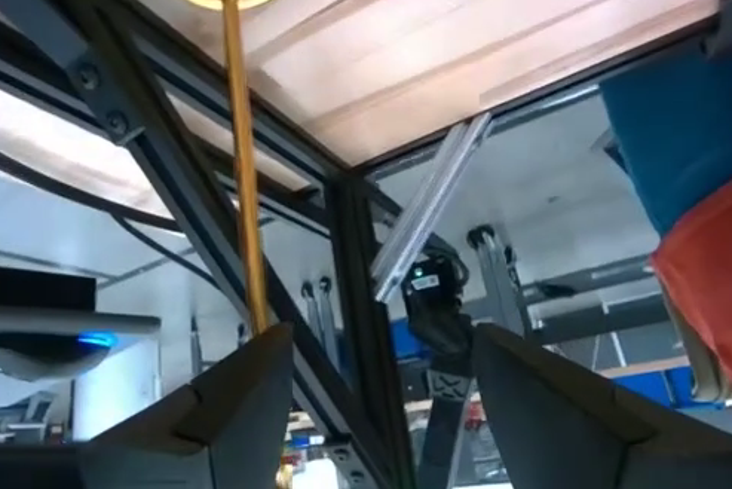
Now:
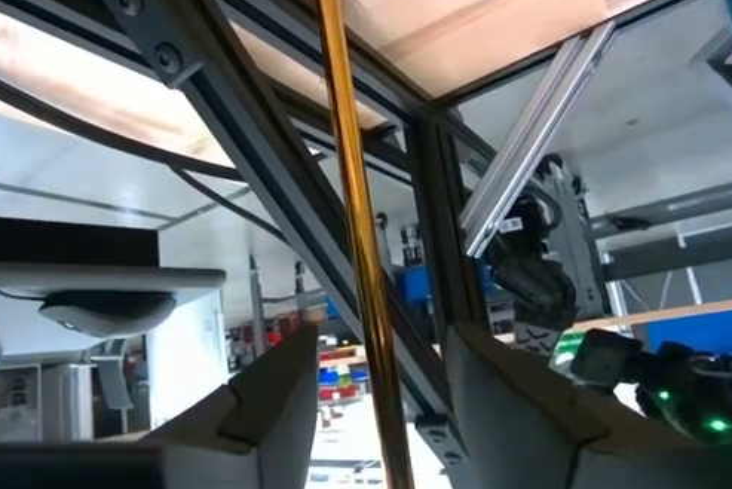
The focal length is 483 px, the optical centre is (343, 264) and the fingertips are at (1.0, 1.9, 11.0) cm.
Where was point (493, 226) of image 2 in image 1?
[400, 275]
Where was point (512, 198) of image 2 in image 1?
[416, 250]
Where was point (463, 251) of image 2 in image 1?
[373, 297]
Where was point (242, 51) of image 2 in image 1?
[178, 120]
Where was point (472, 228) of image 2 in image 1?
[381, 276]
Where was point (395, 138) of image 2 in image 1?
[318, 199]
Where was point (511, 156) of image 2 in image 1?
[416, 214]
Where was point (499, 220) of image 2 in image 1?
[406, 270]
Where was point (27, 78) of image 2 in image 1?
out of view
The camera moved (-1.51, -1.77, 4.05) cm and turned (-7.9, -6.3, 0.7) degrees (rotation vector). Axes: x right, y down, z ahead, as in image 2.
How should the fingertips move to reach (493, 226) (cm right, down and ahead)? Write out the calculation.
Same point in image 1: (400, 275)
Lens distortion: small
Corrected for the turn = (400, 275) rotated by (7.9, 6.3, -0.7) degrees = (455, 207)
Parallax in x = 455 - 493 = -38 px
Pixels from centre = 455 - 343 = 112 px
Depth = (focal length * move right - pixels from centre * move ahead) / parallax = (483 * (-1.51) - 112 * 4.05) / (-38) = (-729.33 - 453.6) / (-38) = -1182.93 / (-38) = 31.1 cm
Right of the camera = (x - centre x) * depth / focal length = (493 - 343) * 31.1 / 483 = 9.7 cm
Down from the camera = (y - centre y) * depth / focal length = (226 - 264) * 31.1 / 483 = -2.4 cm
Offset = (right, down, depth) - fingertips = (9.7, -2.4, 31.1) - (1.0, 1.9, 11.0) = (8.7, -4.3, 20.1) cm
Between the fingers? no
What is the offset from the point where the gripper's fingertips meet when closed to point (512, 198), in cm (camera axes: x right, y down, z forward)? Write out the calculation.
Same point in image 1: (416, 250)
Lens distortion: small
Corrected for the turn = (416, 250) rotated by (7.9, 6.3, -0.7) degrees = (472, 180)
Parallax in x = 472 - 512 = -40 px
Pixels from centre = 472 - 343 = 129 px
Depth = (focal length * move right - pixels from centre * move ahead) / parallax = (483 * (-1.51) - 129 * 4.05) / (-40) = (-729.33 - 522.45) / (-40) = -1251.78 / (-40) = 31.3 cm
Right of the camera = (x - centre x) * depth / focal length = (512 - 343) * 31.3 / 483 = 11.0 cm
Down from the camera = (y - centre y) * depth / focal length = (198 - 264) * 31.3 / 483 = -4.3 cm
Offset = (right, down, depth) - fingertips = (11.0, -4.3, 31.3) - (1.0, 1.9, 11.0) = (10.0, -6.2, 20.3) cm
Between the fingers? no
